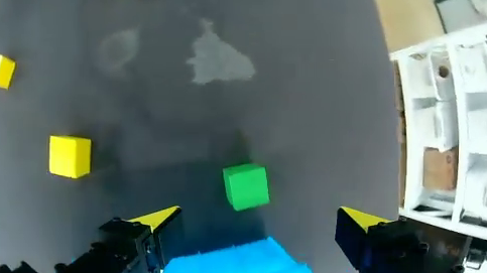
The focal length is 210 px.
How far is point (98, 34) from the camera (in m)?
0.136
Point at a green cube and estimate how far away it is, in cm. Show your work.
Location: (246, 180)
Endpoints: (226, 190), (266, 183)
Apparent size = √((266 - 226)² + (190 - 183)²) = 41 px
Actual size ≈ 3.0 cm
Depth = focal length · actual size / apparent size = 210 · 3.0 / 41 = 15.4 cm
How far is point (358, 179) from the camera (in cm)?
22.4
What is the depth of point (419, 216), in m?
1.107
